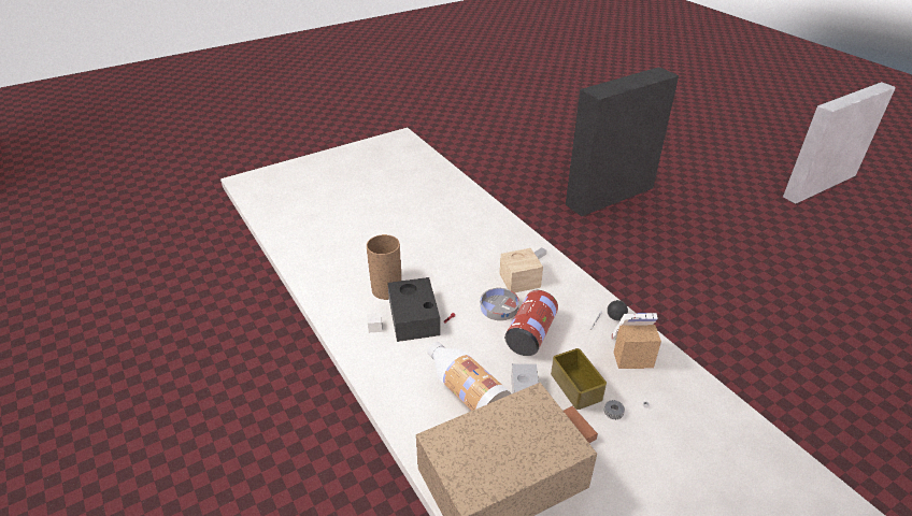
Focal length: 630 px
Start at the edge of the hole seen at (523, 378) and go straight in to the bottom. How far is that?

roughly 0.6cm

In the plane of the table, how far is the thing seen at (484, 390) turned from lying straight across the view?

roughly 51 degrees

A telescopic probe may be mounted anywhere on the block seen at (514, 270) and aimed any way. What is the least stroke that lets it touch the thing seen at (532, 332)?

roughly 5.6cm

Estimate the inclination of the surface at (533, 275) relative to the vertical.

roughly 0 degrees

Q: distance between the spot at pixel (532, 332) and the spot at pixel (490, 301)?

roughly 17.0cm

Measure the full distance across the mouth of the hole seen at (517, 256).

roughly 2.7cm

